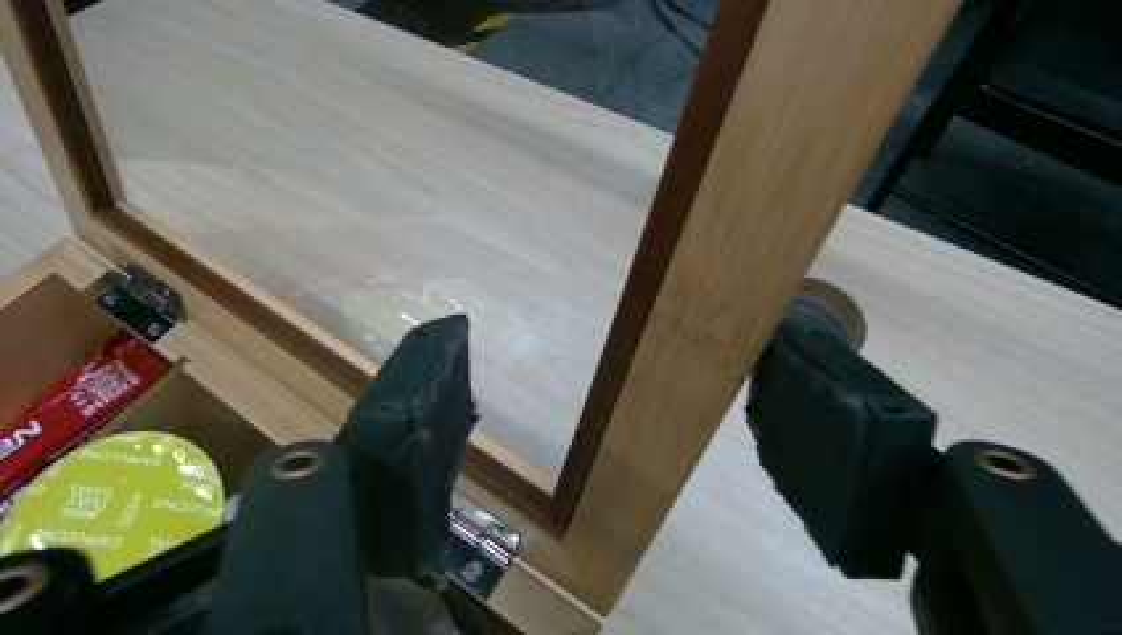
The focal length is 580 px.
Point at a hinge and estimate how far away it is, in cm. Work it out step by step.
Pixel: (485, 543)
Endpoints: (456, 576), (491, 517)
Size in the image = √((491 - 456)² + (576 - 517)²) = 69 px
Real size ≈ 1.8 cm
Distance = focal length · real size / size in the image = 580 · 1.8 / 69 = 15.1 cm
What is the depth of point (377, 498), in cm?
7.1
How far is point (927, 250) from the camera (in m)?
0.30
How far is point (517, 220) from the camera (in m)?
0.31
